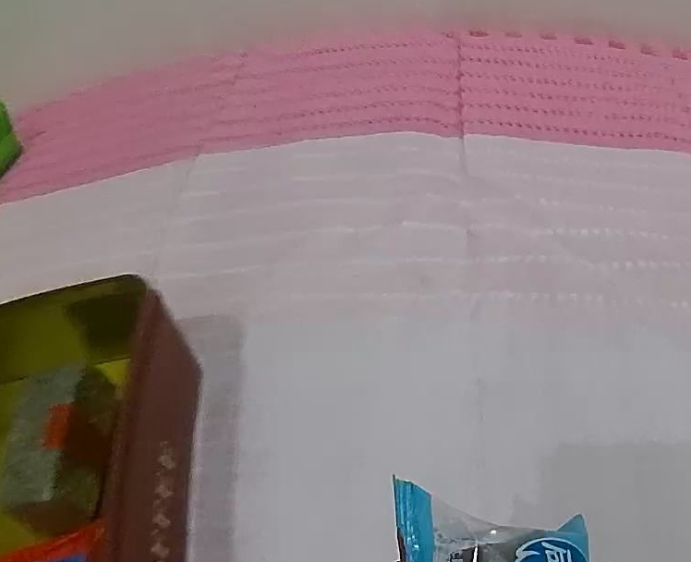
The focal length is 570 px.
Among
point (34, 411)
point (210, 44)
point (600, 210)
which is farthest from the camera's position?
point (210, 44)

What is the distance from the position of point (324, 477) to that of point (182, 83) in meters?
0.34

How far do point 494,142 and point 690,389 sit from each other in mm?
171

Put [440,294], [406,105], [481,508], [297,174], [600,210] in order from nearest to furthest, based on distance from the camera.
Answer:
[481,508] < [440,294] < [600,210] < [297,174] < [406,105]

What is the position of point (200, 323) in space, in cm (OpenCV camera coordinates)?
(-6.3, 1.6, 24.1)

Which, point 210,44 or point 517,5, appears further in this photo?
point 210,44

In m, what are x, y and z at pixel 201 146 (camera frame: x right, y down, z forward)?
(-0.091, -0.086, 0.342)

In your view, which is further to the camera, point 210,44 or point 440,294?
point 210,44

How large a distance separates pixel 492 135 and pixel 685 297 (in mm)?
141

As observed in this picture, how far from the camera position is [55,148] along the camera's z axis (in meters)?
0.40

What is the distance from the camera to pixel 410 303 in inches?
8.95

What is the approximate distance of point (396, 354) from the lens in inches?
8.32

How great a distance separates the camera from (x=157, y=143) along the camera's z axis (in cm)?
35.8

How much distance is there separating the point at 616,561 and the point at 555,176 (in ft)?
0.63

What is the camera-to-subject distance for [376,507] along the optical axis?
17.2 centimetres

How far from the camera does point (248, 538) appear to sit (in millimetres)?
172

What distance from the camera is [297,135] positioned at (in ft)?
1.08

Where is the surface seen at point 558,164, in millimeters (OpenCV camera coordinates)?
(106, -64, 279)

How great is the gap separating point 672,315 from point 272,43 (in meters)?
0.36

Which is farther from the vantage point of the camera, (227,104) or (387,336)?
(227,104)

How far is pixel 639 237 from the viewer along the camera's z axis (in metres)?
0.24

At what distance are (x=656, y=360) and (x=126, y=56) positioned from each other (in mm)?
458

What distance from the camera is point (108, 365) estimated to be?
23.3 cm
